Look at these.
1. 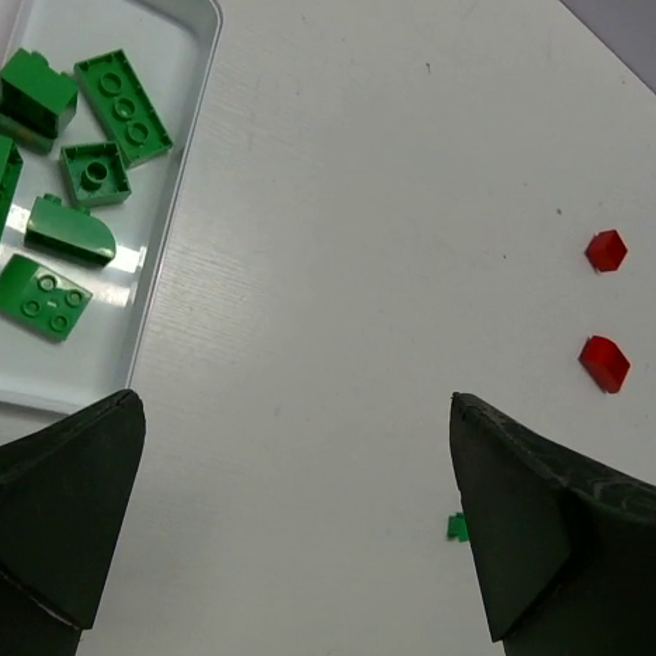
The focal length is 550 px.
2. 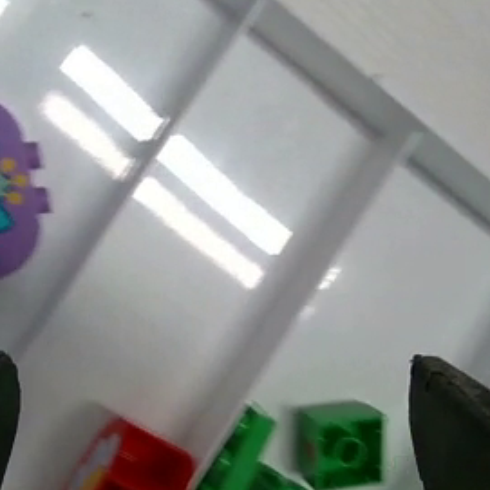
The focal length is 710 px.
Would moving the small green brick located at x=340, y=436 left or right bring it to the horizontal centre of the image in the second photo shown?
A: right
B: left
B
